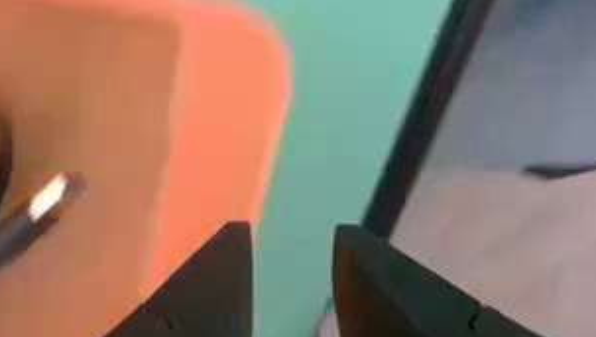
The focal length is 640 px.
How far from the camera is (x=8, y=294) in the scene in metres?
0.224

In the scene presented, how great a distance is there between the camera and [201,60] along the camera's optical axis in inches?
9.01

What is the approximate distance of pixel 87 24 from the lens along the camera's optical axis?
0.203 m

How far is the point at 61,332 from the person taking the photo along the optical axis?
0.789ft

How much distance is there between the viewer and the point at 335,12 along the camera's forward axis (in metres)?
0.261

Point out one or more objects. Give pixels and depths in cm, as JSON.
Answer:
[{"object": "orange tray", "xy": [215, 73], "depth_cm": 23.3}]

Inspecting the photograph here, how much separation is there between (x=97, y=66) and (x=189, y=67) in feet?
0.111

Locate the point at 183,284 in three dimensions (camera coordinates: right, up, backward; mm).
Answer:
(-14, -14, -79)

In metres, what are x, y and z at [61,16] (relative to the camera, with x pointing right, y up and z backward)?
(-0.077, 0.049, -0.199)

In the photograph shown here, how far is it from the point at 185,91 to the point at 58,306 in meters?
0.095

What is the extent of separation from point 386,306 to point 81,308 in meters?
0.191

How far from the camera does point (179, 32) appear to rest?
0.727 feet

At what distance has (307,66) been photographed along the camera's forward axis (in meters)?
0.263

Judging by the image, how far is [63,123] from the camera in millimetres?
209
